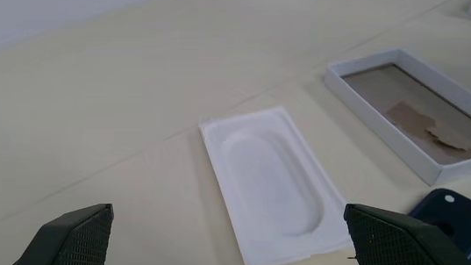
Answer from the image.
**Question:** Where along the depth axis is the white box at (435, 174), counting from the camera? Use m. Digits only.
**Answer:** 0.255

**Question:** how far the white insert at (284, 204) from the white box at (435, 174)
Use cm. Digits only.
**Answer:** 11.7

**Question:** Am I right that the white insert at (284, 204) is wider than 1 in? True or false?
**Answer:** true

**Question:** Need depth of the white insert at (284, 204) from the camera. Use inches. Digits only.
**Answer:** 10.0

